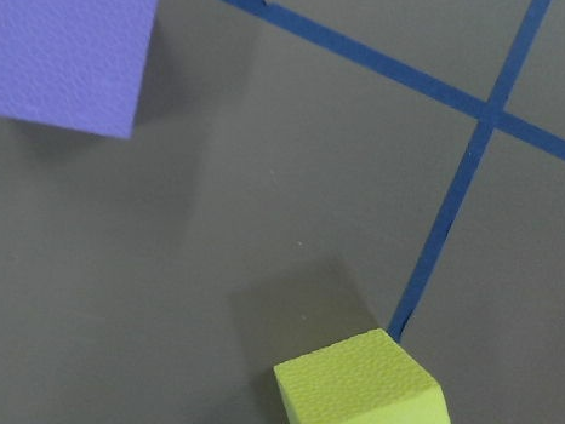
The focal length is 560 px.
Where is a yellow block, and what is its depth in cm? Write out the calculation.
Location: (359, 380)
Opposite edges: (275, 376), (432, 376)
Span in pixels = 432 − 275 = 157 px
Real span ≈ 7.4 cm
Depth = focal length × real span ÷ span in pixels = 560 × 7.4 ÷ 157 = 26.4 cm
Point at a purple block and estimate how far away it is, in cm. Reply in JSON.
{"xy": [63, 41], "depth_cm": 20.7}
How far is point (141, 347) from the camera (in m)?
0.281
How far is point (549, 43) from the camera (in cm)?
29.5
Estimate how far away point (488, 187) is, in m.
0.297
